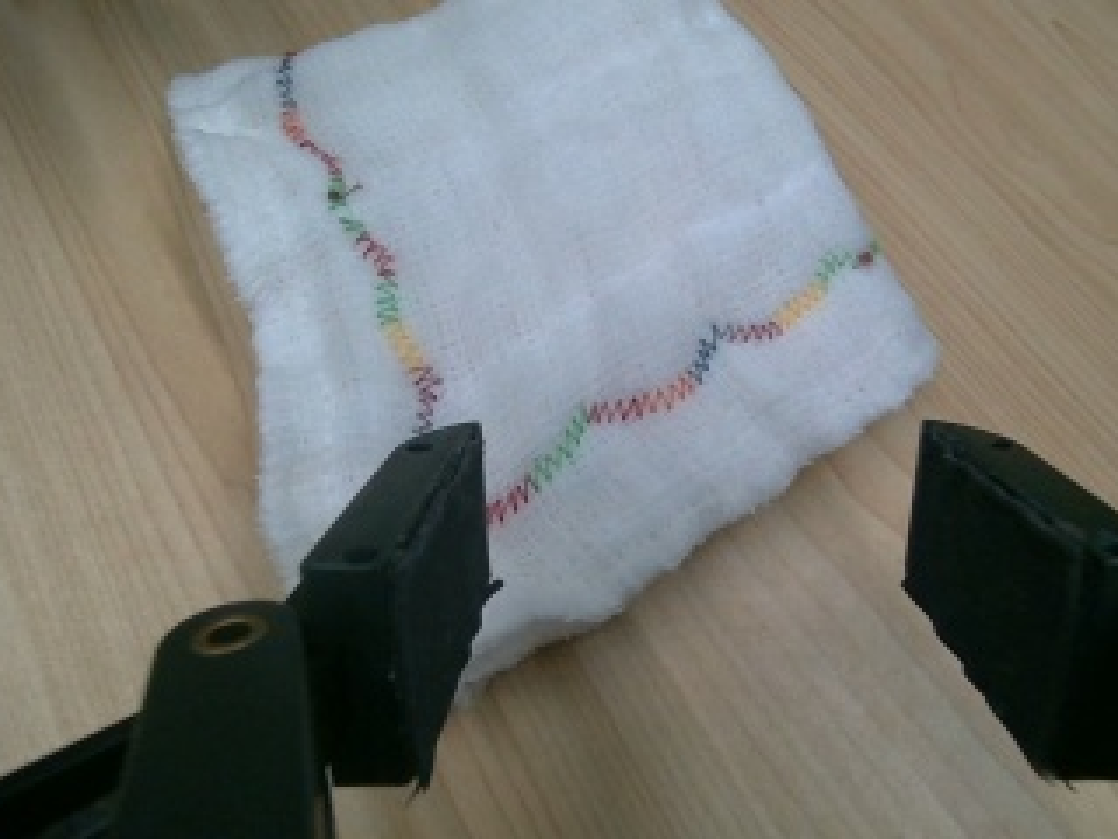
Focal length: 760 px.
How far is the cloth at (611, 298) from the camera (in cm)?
15.2
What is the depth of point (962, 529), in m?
0.086
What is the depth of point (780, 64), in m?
0.229
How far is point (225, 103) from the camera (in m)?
0.164
